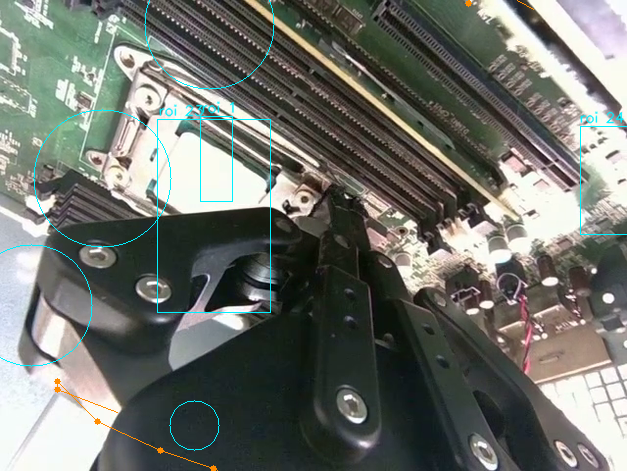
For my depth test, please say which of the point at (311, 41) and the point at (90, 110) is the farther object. the point at (90, 110)
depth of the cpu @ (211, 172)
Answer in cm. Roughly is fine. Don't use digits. sixteen centimetres
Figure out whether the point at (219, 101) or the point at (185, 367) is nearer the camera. the point at (185, 367)
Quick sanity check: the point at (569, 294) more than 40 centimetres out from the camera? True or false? false
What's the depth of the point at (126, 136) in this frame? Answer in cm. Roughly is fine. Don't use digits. fifteen centimetres
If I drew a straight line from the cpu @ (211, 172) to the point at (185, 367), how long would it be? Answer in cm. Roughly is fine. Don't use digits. eleven centimetres
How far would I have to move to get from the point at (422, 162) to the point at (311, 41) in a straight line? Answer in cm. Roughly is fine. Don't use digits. six centimetres
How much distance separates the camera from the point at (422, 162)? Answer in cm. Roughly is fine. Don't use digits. fourteen centimetres
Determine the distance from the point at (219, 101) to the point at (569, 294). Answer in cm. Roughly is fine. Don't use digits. seventeen centimetres
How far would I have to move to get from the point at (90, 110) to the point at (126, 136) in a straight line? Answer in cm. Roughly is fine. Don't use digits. two centimetres
